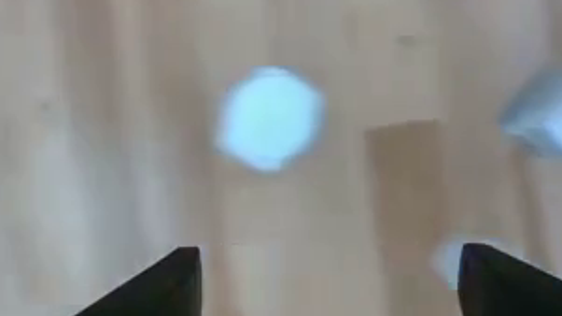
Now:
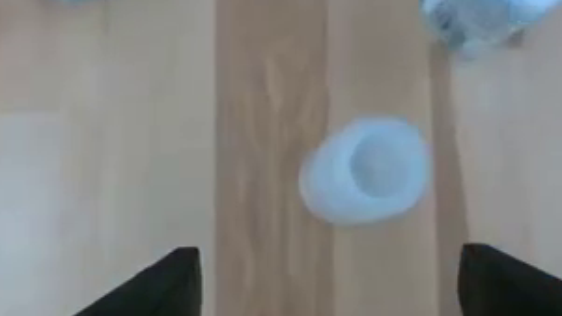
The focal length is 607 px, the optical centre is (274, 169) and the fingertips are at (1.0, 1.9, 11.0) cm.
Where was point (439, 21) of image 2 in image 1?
[521, 141]
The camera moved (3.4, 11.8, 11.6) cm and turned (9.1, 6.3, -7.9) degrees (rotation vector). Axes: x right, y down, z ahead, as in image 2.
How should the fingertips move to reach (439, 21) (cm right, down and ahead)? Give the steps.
Match in image 1: (521, 141)
Lens distortion: small
Corrected for the turn = (521, 141) rotated by (-9.1, -6.3, 7.9) degrees = (443, 266)
Shift in y = 266 − 21 = 245 px
Pixels from centre = 266 − 169 = 97 px
Depth = (focal length × move down − pixels from centre × move ahead) ÷ shift = (607 × 11.8 − 97 × 11.6) ÷ 245 = (7162.6 − 1125.2) ÷ 245 = 6037.4 ÷ 245 = 24.6 cm
Right of the camera = (x − centre x) × depth ÷ focal length = (439 − 274) × 24.6 ÷ 607 = 6.7 cm
Down from the camera = (y − centre y) × depth ÷ focal length = (21 − 169) × 24.6 ÷ 607 = -6.0 cm
Offset = (right, down, depth) − fingertips = (6.7, -6.0, 24.6) − (1.0, 1.9, 11.0) = (5.7, -7.9, 13.6) cm
Between the fingers? no
